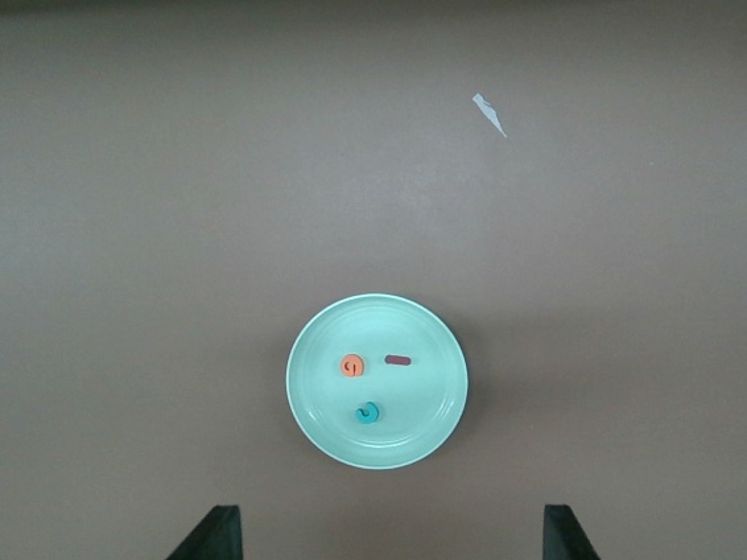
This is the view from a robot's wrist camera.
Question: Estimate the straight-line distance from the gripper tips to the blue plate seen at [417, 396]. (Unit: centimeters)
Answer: 41.6

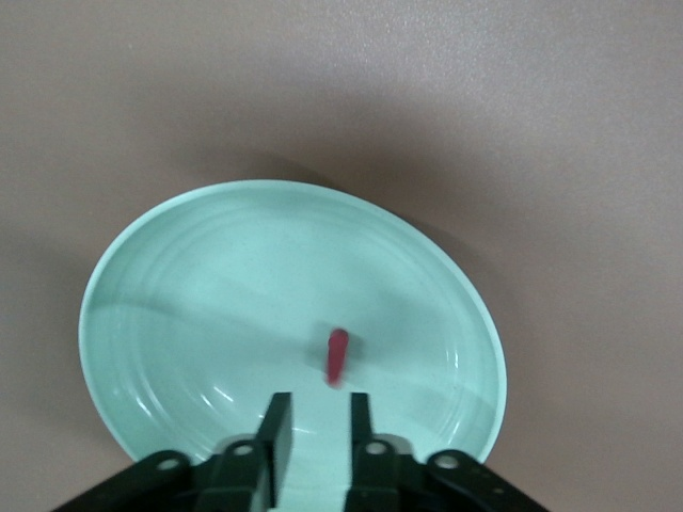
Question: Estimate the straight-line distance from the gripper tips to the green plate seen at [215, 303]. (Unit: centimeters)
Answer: 7.7

